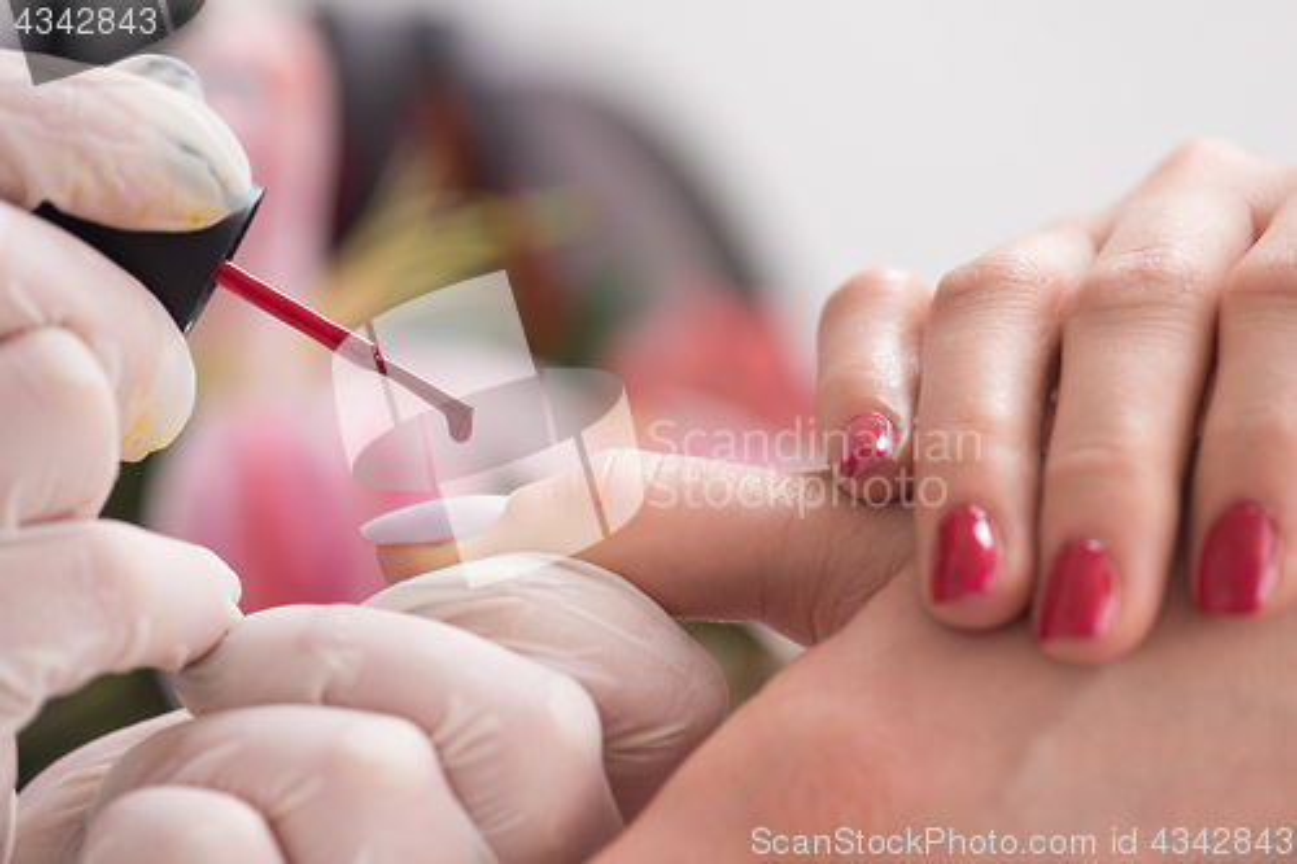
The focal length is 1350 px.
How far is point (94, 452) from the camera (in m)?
0.135
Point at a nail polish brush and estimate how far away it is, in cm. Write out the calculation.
Location: (214, 268)
Opposite edges: (42, 206), (468, 408)
Apparent size = sqrt((468 - 42)^2 + (408 - 206)^2) = 471 px
True size: about 5.0 cm
Distance = focal length * true size / apparent size = 1350 * 5.0 / 471 = 14.3 cm
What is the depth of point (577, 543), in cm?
17.7
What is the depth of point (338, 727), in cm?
13.8
